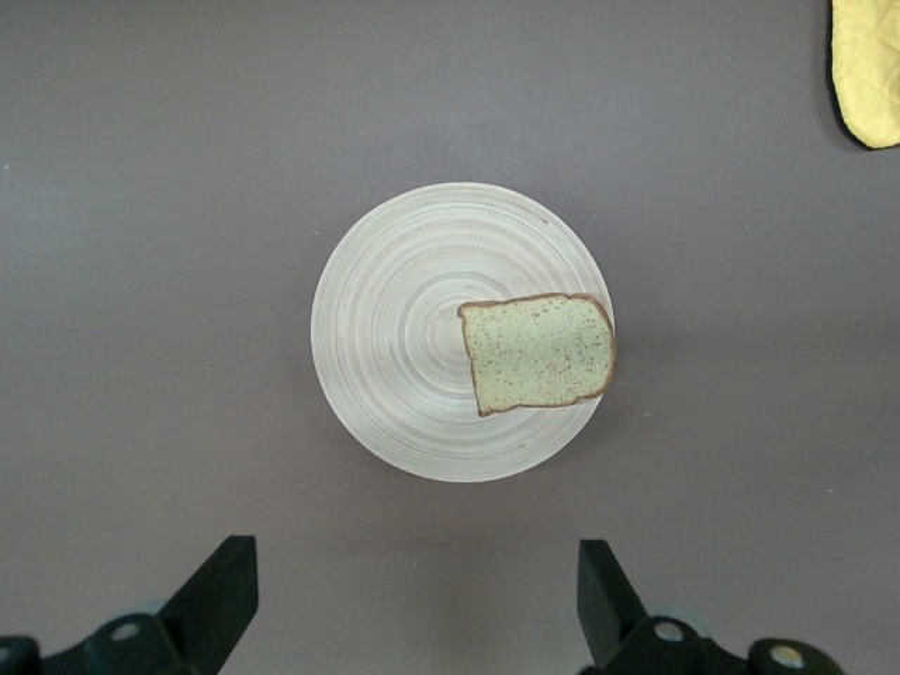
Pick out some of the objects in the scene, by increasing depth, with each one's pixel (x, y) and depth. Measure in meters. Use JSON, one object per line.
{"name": "bread slice", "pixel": [547, 350], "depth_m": 0.521}
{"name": "round white plate", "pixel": [390, 355], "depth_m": 0.566}

